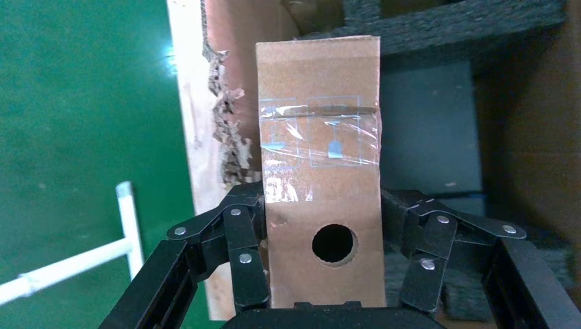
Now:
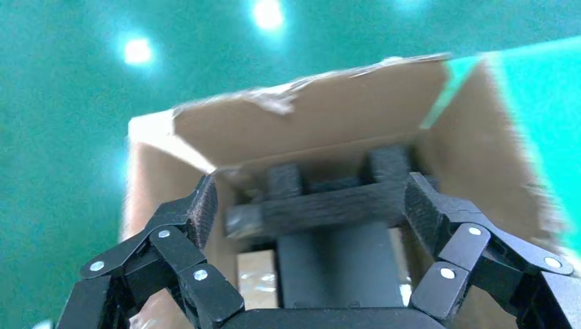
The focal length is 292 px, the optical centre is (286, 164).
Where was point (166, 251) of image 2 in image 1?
on the gripper
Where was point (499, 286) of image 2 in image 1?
on the gripper
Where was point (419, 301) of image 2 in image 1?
on the gripper
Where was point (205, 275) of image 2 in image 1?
on the gripper
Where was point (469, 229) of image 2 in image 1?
on the gripper
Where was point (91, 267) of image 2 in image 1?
on the gripper
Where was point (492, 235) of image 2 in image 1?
on the gripper
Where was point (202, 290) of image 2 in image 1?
on the gripper
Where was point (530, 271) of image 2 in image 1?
on the gripper
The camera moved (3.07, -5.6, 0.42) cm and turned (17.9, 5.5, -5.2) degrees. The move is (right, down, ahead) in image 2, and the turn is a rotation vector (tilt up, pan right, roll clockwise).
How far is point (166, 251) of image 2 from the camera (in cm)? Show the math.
Same point in image 1: it moves with the camera, so can't triangulate
Depth by eye ≈ 9.9 cm
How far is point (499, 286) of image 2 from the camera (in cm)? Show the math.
Same point in image 1: it moves with the camera, so can't triangulate
Depth by eye ≈ 10.3 cm
